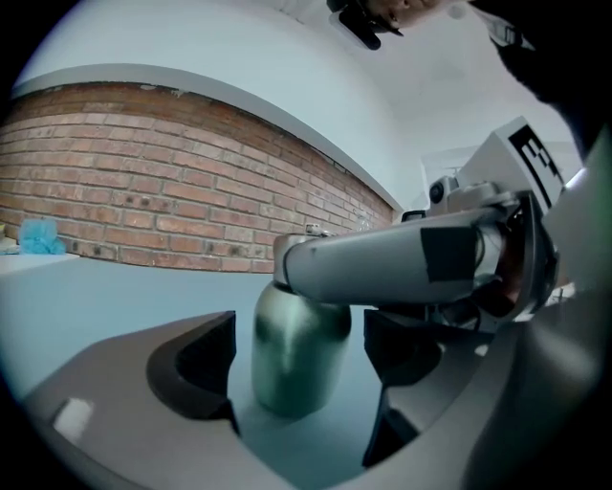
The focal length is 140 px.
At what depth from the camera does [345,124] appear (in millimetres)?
665

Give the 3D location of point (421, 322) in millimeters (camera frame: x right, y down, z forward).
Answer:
(73, 48, 69)

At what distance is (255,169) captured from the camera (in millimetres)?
528

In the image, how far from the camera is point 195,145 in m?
0.380

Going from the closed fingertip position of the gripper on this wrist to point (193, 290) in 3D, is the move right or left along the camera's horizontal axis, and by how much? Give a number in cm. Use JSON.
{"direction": "left", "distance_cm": 25.4}

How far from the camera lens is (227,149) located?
0.451 meters

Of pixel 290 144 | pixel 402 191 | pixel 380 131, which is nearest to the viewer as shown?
pixel 290 144

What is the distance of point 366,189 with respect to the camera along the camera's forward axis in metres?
1.029

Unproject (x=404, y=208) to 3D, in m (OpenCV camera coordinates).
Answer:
(1.008, -0.373, 1.255)

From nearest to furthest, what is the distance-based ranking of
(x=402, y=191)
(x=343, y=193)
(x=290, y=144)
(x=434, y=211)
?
(x=434, y=211), (x=290, y=144), (x=343, y=193), (x=402, y=191)

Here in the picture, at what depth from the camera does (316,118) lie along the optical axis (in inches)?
21.01

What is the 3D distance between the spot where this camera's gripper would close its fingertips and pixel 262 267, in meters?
0.491

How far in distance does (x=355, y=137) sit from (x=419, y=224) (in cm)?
96.6

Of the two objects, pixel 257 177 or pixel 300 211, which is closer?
pixel 257 177

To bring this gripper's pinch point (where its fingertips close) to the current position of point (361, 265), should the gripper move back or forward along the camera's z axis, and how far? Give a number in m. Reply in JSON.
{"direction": "back", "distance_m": 0.062}

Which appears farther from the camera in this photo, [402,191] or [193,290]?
[402,191]

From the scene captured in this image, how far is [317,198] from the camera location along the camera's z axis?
73.5 centimetres

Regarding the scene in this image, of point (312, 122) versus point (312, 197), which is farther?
point (312, 197)

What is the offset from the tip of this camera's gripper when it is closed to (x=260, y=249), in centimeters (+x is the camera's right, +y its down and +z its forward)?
(-17.5, -3.8, 45.2)

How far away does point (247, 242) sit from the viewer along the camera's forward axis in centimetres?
52.7

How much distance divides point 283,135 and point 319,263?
753 millimetres

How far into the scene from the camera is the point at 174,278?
309mm

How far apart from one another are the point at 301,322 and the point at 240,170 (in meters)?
0.576

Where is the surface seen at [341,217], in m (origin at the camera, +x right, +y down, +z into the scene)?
(0.237, -0.169, 0.858)

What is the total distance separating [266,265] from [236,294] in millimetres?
265

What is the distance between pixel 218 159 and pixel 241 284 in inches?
17.58

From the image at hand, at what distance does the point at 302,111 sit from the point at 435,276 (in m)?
0.734
